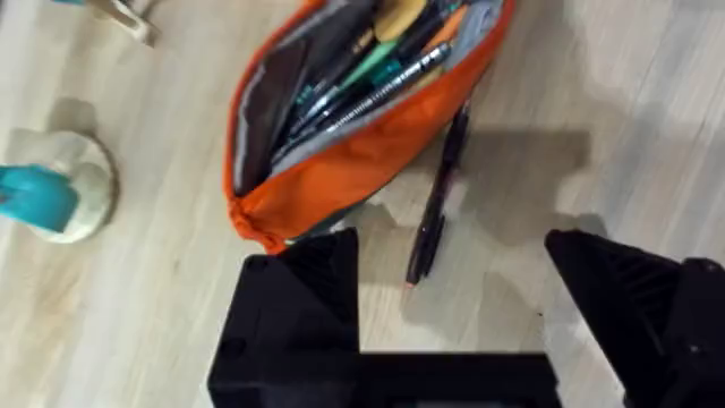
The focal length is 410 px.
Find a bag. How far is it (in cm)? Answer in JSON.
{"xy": [283, 203], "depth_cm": 25.0}
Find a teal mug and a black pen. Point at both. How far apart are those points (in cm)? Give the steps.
Teal mug: at (39, 196), depth ≈ 28.8 cm
Black pen: at (434, 219), depth ≈ 30.0 cm
Offset in the image plane ≈ 27.9 cm
Depth offset = 30.0 - 28.8 = 1.2 cm
Distance = sqrt(offset in the image plane^2 + depth offset^2) = sqrt(27.9^2 + 1.2^2) = 27.9 cm
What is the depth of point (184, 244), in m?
0.350
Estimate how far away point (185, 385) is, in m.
0.351
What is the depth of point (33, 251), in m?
0.383
